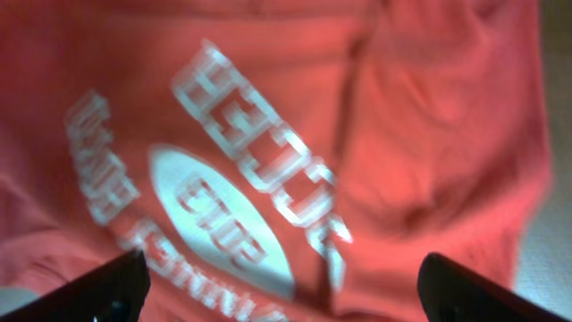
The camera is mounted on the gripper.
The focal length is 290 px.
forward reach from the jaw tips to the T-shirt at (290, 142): 134 millimeters
